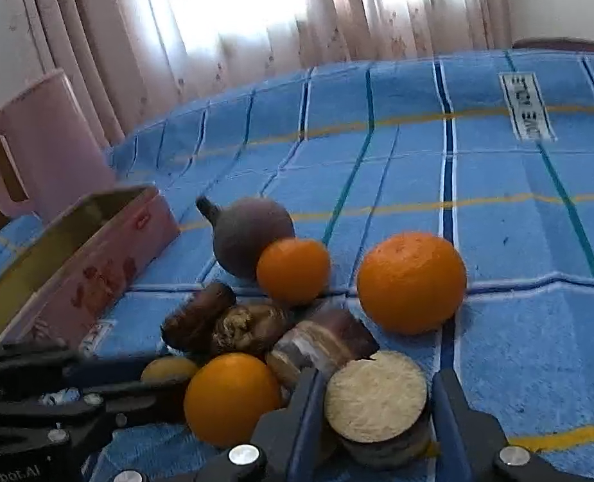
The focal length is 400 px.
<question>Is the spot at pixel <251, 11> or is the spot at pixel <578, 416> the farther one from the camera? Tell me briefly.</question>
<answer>the spot at pixel <251, 11></answer>
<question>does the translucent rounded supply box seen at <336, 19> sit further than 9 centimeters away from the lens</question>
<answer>I don't see the translucent rounded supply box anywhere in the frame.</answer>
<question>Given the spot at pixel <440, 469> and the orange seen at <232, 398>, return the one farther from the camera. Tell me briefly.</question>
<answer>The orange seen at <232, 398> is farther.</answer>
